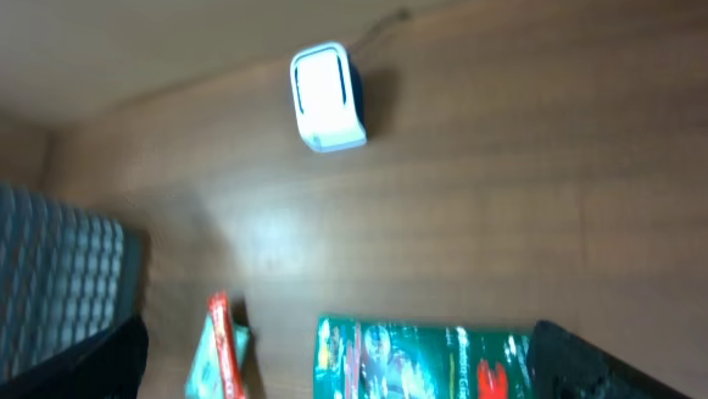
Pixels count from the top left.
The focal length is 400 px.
Tell me: the surface at 149,55 or the surface at 542,269, which is nearer the camera?
The surface at 542,269.
Under 0.21 m from the camera, the surface at 687,67?
No.
Give the depth of the surface at 356,310 relative to the camera.
0.521 m.
Which one is deeper in the image, the surface at 129,393 or the surface at 190,376?
The surface at 190,376.
Tell me the distance between the camera and the surface at 276,234.
0.602 m.
Give an estimate of the distance between the surface at 149,55 and the surface at 190,376.
0.546 m.
how far between the surface at 542,269 and the surface at 687,67
0.269 m.
